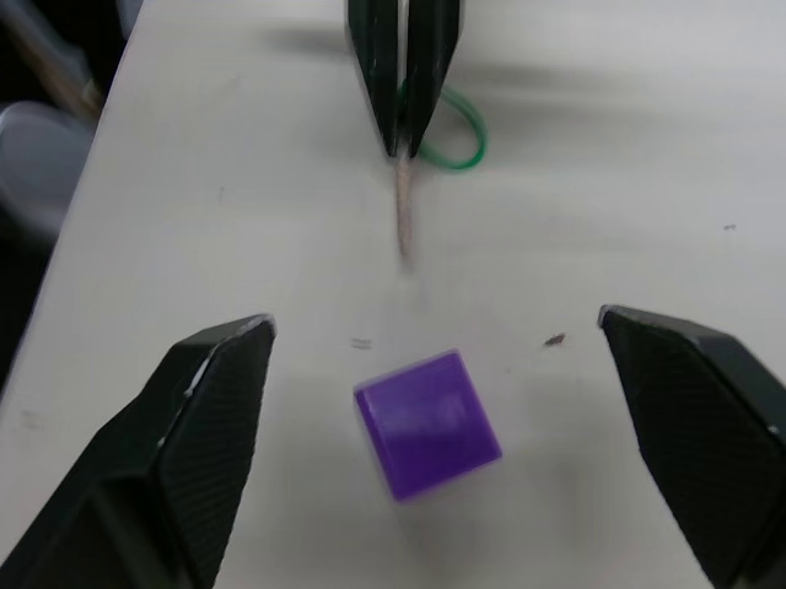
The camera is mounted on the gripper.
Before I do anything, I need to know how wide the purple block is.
0.026m
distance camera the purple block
0.107m
